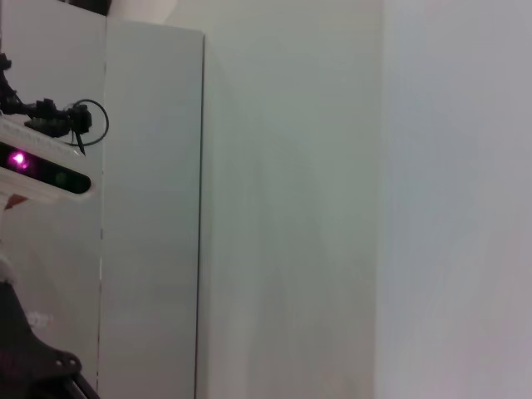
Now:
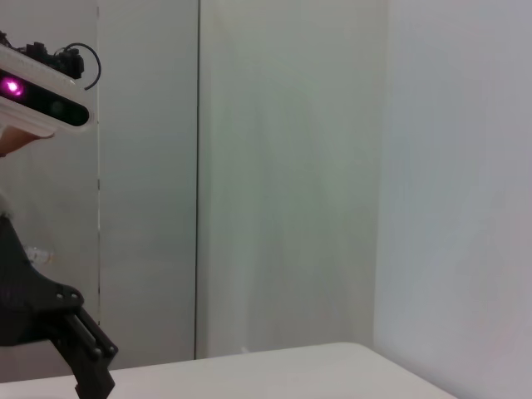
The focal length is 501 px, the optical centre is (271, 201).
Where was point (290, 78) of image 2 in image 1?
[291, 133]
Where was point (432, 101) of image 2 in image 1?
[428, 163]
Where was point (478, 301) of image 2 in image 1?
[478, 364]
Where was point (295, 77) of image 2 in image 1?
[296, 133]
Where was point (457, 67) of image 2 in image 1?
[450, 132]
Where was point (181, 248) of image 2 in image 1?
[182, 299]
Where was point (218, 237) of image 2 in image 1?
[219, 288]
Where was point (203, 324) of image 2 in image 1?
[203, 378]
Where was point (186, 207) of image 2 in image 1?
[188, 257]
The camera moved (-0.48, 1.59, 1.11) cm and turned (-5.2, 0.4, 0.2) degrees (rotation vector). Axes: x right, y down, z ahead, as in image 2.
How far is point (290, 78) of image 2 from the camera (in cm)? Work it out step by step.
In image 1: (291, 133)
Lens distortion: small
Without the rotation = (291, 133) rotated by (5.2, -0.4, -0.2) degrees = (287, 86)
Shift in y = 86 − 78 = 8 px, too small to triangulate
Depth ≈ 119.7 cm
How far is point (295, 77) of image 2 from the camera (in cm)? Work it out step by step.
In image 1: (296, 133)
Lens distortion: small
Without the rotation = (296, 133) rotated by (5.2, -0.4, -0.2) degrees = (293, 86)
Shift in y = 86 − 77 = 9 px, too small to triangulate
Depth ≈ 117.9 cm
